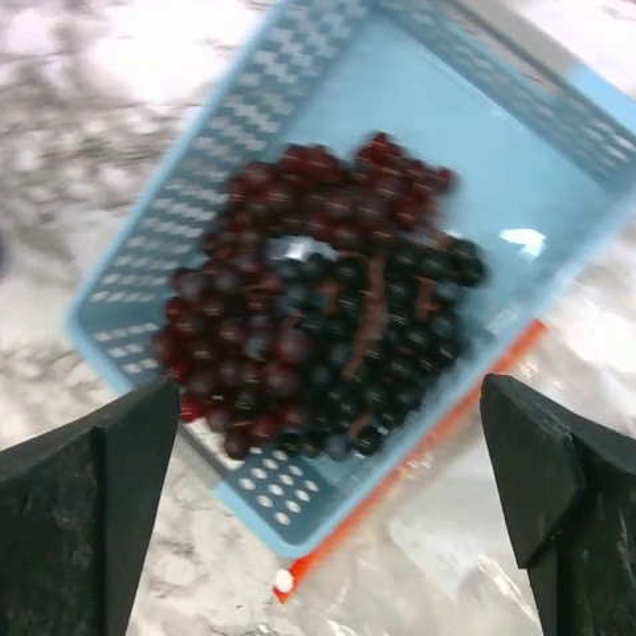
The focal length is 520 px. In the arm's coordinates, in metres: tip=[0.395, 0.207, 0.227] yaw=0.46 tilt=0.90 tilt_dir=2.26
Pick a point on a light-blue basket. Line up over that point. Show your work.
Light-blue basket: pixel (555, 155)
Where the gripper would land: (413, 346)
Error right in the picture ≈ 0.084 m
Error up in the picture ≈ 0.116 m
Picture right, in the arm's axes = (cos(yaw), sin(yaw)) = (cos(0.46), sin(0.46)) = (0.896, 0.444)
Picture up, in the arm's axes = (-sin(yaw), cos(yaw)) = (-0.444, 0.896)
Move = error right · picture right + error up · picture up = 0.084 · (0.896, 0.444) + 0.116 · (-0.444, 0.896) = (0.024, 0.141) m
Target = tip + move = (0.395, 0.207) + (0.024, 0.141) = (0.419, 0.348) m
Length of the move = √(0.024² + 0.141²) = 0.143 m
Lined up to begin with (within 0.02 m)? 0.143 ≥ 0.02, so no
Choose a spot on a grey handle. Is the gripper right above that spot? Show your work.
Grey handle: pixel (502, 20)
Where the gripper would land: (413, 346)
Error right in the picture ≈ 0.051 m
Error up in the picture ≈ 0.160 m
Picture right, in the arm's axes = (cos(yaw), sin(yaw)) = (cos(0.46), sin(0.46)) = (0.896, 0.444)
Picture up, in the arm's axes = (-sin(yaw), cos(yaw)) = (-0.444, 0.896)
Move = error right · picture right + error up · picture up = 0.051 · (0.896, 0.444) + 0.160 · (-0.444, 0.896) = (-0.025, 0.166) m
Target = tip + move = (0.395, 0.207) + (-0.025, 0.166) = (0.370, 0.373) m
Length of the move = √((-0.025)² + 0.166²) = 0.168 m
Lined up (within 0.02 m)? 0.168 ≥ 0.02, so no
